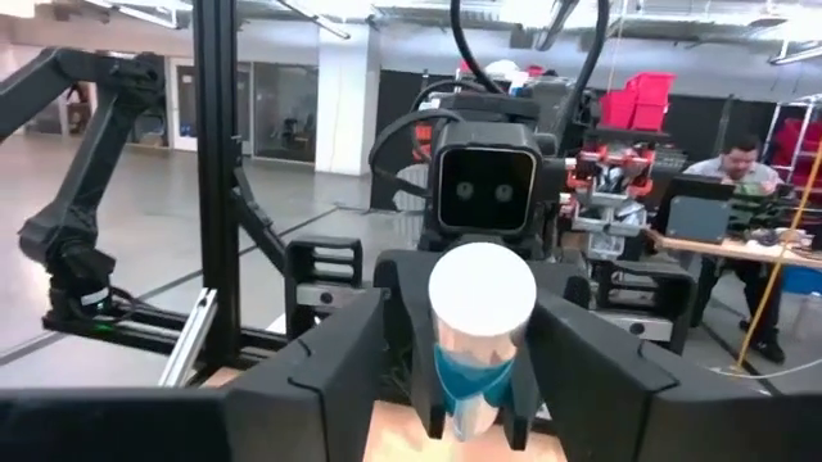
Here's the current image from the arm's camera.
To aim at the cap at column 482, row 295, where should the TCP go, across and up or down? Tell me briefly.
Move the gripper 4 mm right and 14 mm up.
